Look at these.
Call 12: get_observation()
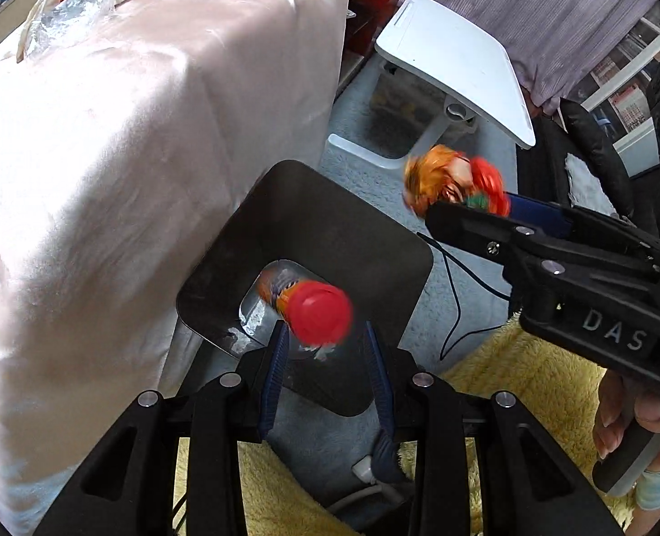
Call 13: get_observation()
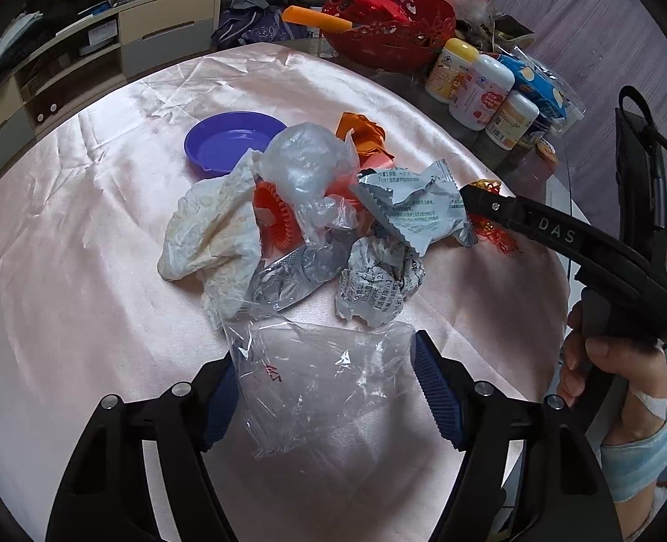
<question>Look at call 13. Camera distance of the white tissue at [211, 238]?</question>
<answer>3.9 in.</answer>
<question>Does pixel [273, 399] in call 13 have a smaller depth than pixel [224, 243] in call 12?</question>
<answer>Yes.</answer>
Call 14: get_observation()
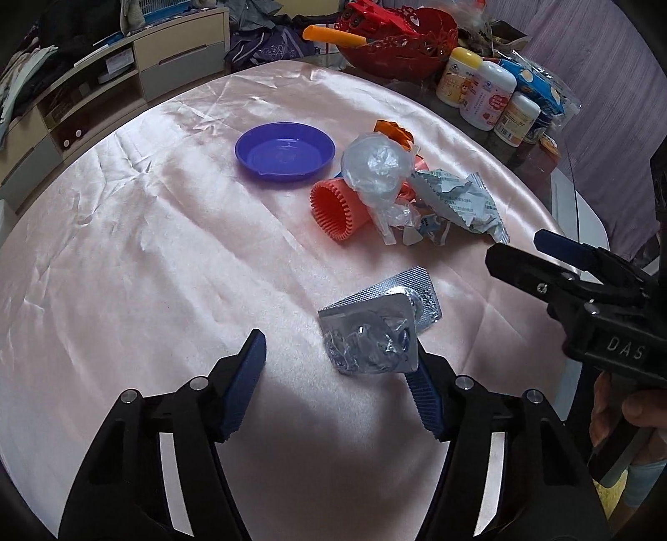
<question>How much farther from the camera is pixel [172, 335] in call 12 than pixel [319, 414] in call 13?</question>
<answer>4.1 in.</answer>
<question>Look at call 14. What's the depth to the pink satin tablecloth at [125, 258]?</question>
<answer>5.3 in.</answer>
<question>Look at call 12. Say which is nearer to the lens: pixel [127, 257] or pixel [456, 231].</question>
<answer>Pixel [456, 231].</answer>
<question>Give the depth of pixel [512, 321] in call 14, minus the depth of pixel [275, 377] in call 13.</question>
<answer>1.4 in.</answer>
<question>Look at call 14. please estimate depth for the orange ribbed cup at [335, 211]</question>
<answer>6.1 in.</answer>
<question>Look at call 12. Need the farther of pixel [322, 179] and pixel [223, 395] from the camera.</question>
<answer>Pixel [322, 179].</answer>
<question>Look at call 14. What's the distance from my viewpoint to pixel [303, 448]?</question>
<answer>4.1 in.</answer>
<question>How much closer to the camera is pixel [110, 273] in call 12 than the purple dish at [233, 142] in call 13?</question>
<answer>2.7 in.</answer>
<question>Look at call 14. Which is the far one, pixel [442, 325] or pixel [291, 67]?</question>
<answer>Pixel [291, 67].</answer>
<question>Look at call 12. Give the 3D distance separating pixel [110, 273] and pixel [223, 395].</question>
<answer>3.8 in.</answer>
